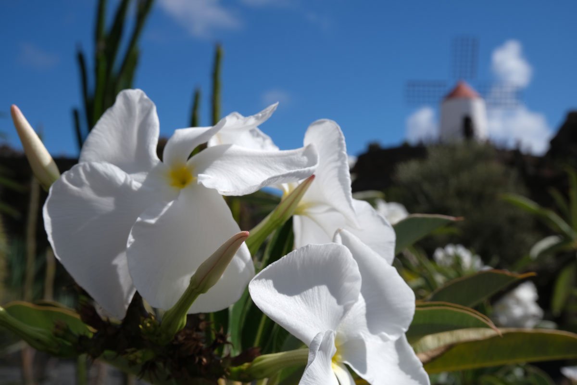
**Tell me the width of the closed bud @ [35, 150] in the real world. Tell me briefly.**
Best guess: 0.007 m.

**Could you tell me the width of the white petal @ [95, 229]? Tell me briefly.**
Best guess: 0.039 m.

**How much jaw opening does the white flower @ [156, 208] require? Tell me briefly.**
Close to 0.094 m.

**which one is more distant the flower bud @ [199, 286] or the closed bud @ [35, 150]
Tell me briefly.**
I think the closed bud.

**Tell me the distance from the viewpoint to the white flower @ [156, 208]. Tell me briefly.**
0.267 m or so.

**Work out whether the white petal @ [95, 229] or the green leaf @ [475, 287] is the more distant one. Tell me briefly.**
The more distant is the green leaf.

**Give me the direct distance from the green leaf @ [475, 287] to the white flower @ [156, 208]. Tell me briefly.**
I'd say 0.164 m.

